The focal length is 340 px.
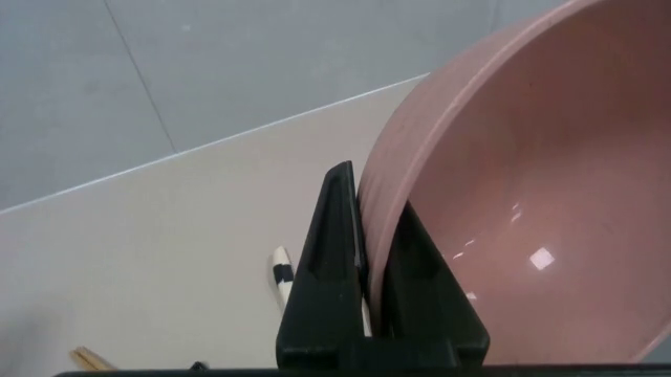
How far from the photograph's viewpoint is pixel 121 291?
422 millimetres

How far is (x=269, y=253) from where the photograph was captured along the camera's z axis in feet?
1.520

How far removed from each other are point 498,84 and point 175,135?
63.4 centimetres

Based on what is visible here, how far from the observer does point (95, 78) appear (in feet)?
1.727

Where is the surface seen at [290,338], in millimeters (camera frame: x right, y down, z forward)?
(-8, 27, 64)

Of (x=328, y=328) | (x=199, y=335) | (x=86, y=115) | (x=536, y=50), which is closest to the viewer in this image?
(x=328, y=328)

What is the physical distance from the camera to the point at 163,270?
44.7 cm

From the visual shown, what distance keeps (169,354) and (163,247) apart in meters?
0.166

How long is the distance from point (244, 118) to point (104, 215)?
30.3 centimetres

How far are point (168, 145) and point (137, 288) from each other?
314mm

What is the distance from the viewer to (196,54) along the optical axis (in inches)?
22.79

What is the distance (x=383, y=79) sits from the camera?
31.76 inches

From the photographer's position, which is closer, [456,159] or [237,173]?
[456,159]

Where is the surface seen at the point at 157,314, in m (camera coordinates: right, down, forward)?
(-0.206, 0.142, 0.396)

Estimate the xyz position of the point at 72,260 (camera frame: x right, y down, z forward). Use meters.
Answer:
(-0.359, 0.092, 0.464)

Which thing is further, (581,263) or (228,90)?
(228,90)

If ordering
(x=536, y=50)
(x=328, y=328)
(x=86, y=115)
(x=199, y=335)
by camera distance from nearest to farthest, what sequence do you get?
1. (x=328, y=328)
2. (x=536, y=50)
3. (x=199, y=335)
4. (x=86, y=115)

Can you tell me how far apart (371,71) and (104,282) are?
0.644m

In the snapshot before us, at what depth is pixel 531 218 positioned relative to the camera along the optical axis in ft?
0.515

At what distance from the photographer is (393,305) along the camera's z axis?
0.074 m

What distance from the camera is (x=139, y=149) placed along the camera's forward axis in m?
0.626

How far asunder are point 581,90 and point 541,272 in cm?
7.9

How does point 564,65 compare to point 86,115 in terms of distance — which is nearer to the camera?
point 564,65
